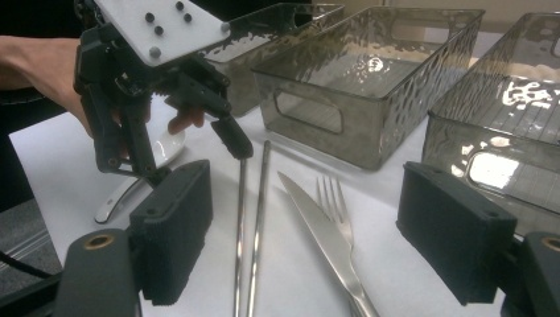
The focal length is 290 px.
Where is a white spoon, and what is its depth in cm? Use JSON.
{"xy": [168, 145], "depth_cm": 35.2}
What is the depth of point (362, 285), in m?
0.181
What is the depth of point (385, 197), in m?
0.244
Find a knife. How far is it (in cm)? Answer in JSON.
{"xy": [332, 241], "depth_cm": 20.7}
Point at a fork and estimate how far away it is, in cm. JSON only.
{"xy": [332, 204], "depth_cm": 24.7}
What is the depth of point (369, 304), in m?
0.174
